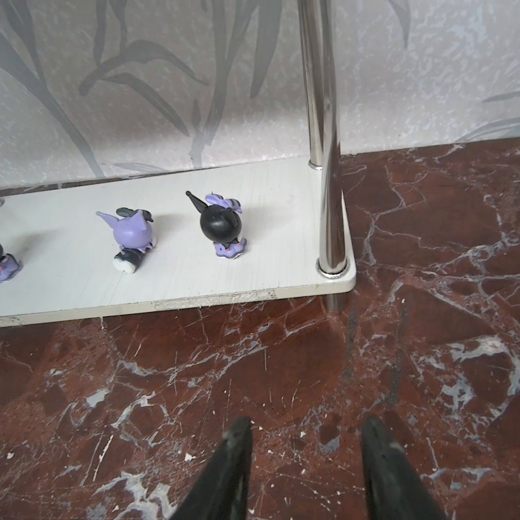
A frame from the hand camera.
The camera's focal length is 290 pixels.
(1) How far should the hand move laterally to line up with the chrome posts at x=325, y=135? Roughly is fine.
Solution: It's 0.01 m to the right.
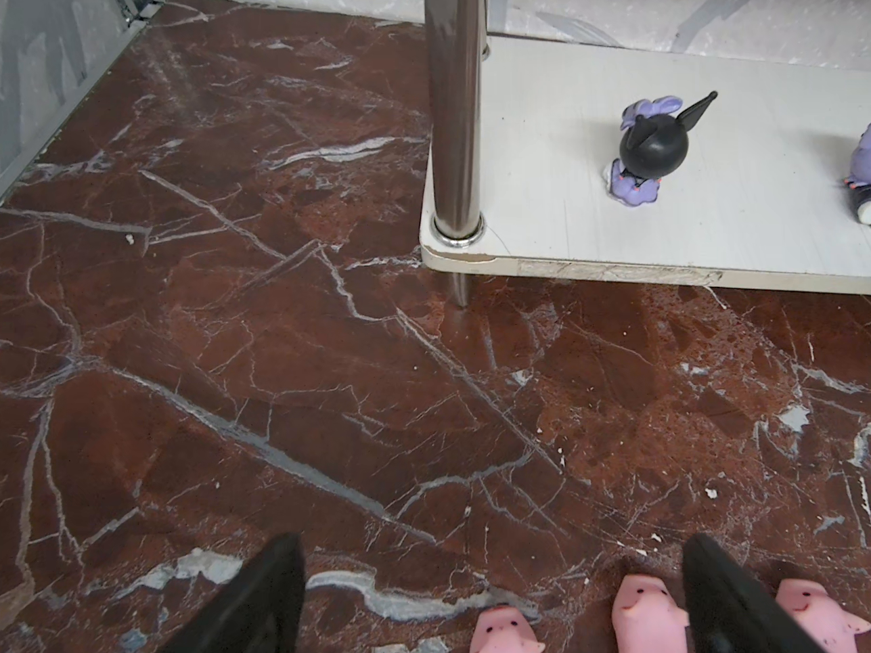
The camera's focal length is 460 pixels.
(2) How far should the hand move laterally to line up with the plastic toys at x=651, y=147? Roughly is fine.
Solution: It's 0.08 m to the right.
